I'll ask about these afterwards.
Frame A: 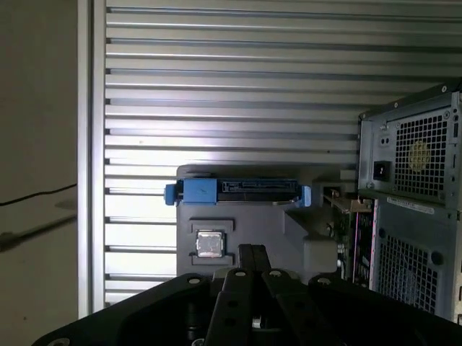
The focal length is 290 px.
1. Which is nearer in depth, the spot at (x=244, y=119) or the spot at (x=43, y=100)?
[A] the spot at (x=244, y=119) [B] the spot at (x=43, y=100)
A
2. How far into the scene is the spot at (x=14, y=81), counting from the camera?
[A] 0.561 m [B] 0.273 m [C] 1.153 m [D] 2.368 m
C
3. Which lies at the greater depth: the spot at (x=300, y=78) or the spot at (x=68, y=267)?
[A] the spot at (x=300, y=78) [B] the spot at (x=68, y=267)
B
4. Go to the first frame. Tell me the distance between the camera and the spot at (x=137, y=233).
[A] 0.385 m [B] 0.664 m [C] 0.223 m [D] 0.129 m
A
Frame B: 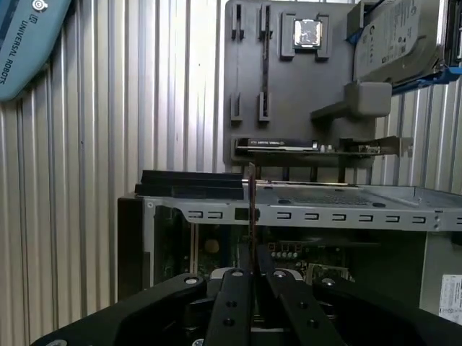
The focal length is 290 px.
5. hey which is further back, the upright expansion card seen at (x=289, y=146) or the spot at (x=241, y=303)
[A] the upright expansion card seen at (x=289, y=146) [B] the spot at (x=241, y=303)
A
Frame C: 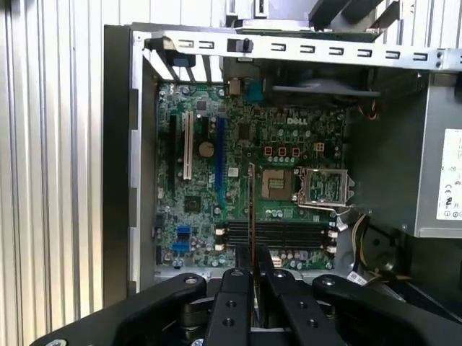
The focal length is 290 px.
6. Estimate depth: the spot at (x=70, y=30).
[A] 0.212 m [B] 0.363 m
B
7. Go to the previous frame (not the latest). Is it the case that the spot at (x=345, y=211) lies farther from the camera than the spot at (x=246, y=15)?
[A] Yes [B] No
B
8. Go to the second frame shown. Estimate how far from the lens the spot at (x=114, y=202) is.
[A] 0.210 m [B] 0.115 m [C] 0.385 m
C
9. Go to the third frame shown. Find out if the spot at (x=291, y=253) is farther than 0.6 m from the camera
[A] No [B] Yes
A
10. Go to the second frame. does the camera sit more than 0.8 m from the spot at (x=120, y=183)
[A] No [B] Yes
A
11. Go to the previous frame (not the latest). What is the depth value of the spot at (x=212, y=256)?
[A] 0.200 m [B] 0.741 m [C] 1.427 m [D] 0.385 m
D
